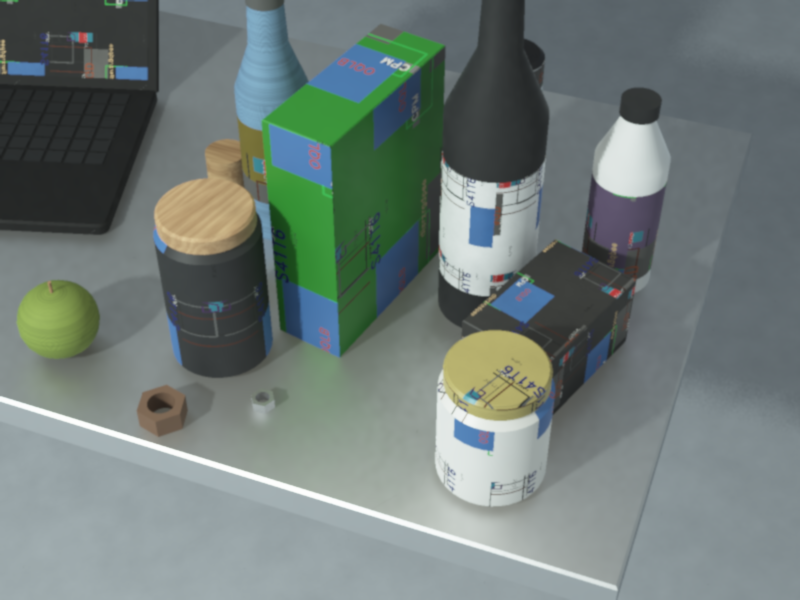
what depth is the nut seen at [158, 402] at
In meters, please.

Approximately 0.944 m

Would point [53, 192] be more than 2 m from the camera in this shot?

No

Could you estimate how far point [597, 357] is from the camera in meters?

Approximately 0.965 m

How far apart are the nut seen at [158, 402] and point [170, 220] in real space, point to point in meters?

Approximately 0.144 m

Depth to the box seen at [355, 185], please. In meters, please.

Approximately 0.901 m

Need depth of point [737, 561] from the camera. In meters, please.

Approximately 1.682 m

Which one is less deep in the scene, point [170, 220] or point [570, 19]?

Point [170, 220]

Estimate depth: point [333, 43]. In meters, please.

Approximately 2.611 m

